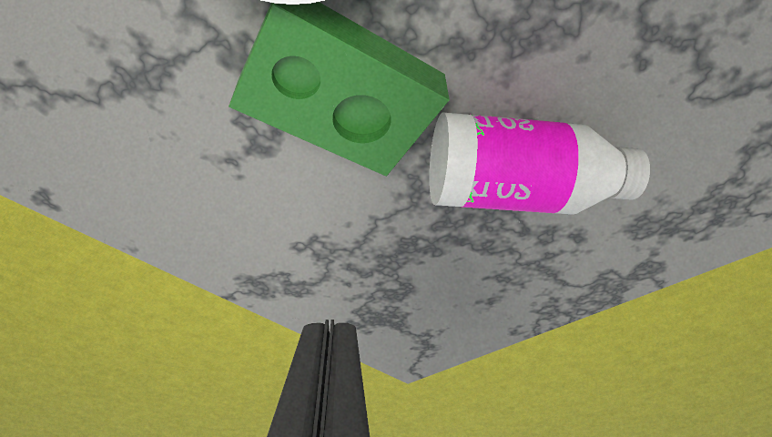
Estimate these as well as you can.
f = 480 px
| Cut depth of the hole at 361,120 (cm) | 0.8 |
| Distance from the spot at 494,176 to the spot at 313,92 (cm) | 10.2 |
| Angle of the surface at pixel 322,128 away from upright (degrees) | 90 |
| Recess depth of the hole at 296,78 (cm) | 0.5 |
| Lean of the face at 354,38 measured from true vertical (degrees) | 0 |
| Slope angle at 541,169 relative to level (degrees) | 37 |
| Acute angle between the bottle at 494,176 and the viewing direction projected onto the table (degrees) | 83 |
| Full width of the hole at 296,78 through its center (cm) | 2.4 |
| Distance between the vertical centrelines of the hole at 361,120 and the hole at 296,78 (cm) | 4.0 |
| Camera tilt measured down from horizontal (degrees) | 42 |
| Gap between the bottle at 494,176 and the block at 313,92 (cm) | 0.6 |
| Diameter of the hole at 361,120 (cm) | 3.1 |
